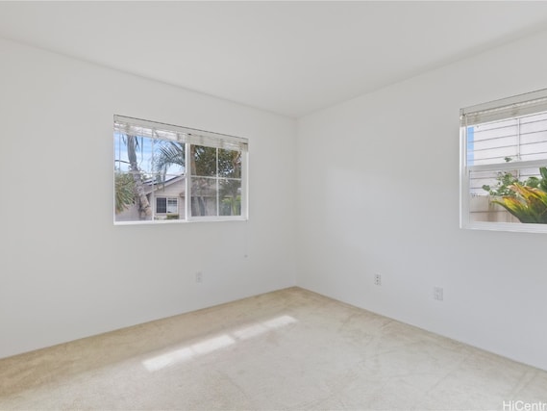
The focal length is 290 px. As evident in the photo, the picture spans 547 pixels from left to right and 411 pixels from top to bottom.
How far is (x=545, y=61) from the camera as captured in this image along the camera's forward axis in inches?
84.4

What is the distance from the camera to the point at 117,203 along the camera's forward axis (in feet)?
9.47

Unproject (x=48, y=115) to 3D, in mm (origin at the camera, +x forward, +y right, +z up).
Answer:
(2464, -1887, 750)

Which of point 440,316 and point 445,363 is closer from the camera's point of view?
point 445,363

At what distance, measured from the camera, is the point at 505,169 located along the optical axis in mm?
2426

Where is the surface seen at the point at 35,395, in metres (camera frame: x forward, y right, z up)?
(1.85, -1.50, -1.19)

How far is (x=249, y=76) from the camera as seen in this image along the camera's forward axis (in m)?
2.91

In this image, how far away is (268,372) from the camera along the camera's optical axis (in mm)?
2092

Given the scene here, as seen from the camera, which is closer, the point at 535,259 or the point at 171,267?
the point at 535,259

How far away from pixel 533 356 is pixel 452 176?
149 centimetres

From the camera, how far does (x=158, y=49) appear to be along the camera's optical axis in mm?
2414

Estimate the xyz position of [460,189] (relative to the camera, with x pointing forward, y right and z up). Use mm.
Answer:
(2606, 1668, 145)

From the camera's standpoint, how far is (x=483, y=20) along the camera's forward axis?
2.05 metres

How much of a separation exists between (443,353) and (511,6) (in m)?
2.52

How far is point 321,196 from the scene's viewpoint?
3.92m

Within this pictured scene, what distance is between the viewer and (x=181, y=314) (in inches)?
126

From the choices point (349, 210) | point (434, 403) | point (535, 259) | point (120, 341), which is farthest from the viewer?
point (349, 210)

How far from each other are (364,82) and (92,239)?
3.07m

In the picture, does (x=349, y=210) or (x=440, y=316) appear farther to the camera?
(x=349, y=210)

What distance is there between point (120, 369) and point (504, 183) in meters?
3.34

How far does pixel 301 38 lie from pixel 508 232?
222 centimetres

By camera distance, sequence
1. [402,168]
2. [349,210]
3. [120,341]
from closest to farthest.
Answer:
1. [120,341]
2. [402,168]
3. [349,210]

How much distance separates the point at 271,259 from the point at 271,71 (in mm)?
2358
